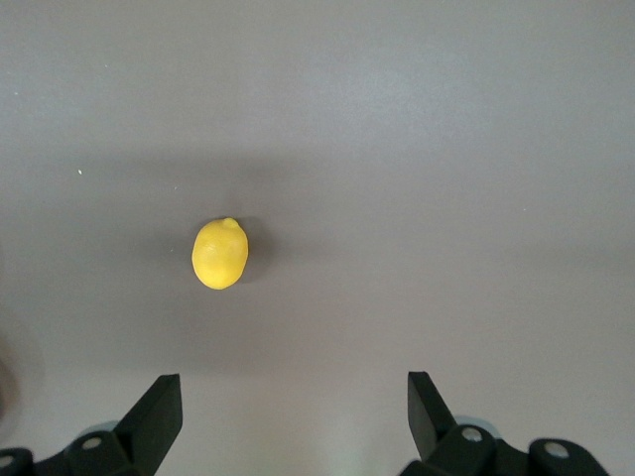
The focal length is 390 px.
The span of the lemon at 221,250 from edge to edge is 6.4 cm.
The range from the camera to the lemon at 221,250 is 44.6 cm.
